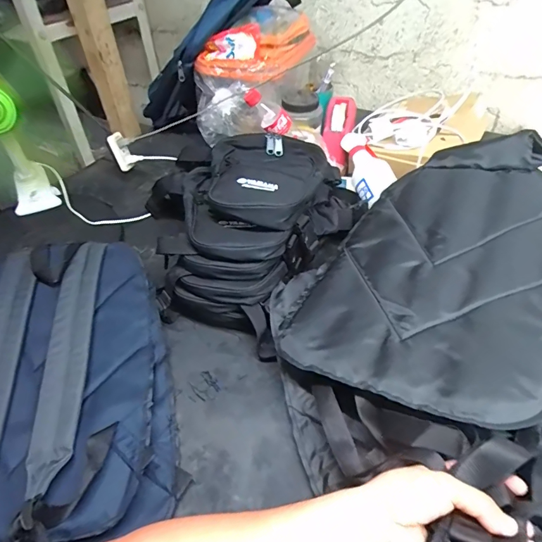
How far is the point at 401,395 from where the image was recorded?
42.5cm

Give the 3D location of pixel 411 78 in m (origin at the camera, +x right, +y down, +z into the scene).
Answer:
(0.383, -0.525, 1.109)

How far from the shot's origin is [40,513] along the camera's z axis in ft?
1.333

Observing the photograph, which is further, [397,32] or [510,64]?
[397,32]

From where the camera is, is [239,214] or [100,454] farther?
[239,214]

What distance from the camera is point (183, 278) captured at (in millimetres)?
594

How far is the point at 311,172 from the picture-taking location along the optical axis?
687mm

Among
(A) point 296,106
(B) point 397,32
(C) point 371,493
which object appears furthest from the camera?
(B) point 397,32

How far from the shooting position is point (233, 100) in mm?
863

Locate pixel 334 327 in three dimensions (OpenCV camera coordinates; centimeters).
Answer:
(8.0, 7.2, 51.6)

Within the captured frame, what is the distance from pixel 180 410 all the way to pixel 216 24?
80.5 centimetres

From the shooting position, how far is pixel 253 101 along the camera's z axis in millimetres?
777

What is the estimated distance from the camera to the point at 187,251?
0.581 metres

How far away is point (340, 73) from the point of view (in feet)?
3.915

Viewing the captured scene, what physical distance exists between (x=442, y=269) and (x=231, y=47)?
2.243ft

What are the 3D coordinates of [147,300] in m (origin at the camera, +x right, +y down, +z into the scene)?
(-0.192, 0.046, 0.630)

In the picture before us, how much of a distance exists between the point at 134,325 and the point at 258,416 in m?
0.223

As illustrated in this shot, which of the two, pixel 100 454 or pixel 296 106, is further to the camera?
pixel 296 106

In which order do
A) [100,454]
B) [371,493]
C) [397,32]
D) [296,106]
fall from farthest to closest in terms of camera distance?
[397,32] > [296,106] > [100,454] > [371,493]

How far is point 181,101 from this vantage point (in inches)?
40.62

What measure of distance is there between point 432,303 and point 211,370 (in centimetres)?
31.5

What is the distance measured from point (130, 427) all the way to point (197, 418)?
87mm

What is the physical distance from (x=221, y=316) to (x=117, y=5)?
1223mm
